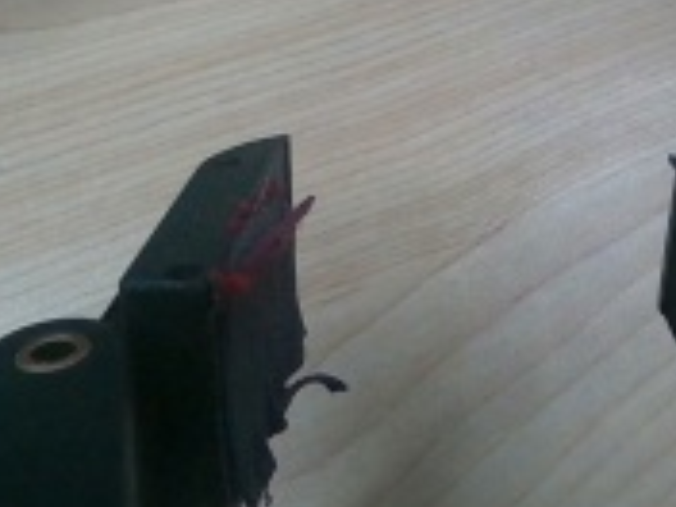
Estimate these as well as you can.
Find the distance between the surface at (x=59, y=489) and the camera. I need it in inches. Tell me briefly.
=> Estimated at 2.3 in.
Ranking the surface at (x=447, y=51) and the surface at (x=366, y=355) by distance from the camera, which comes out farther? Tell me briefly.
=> the surface at (x=447, y=51)
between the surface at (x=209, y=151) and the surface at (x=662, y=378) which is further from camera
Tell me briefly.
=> The surface at (x=209, y=151), it's more distant.
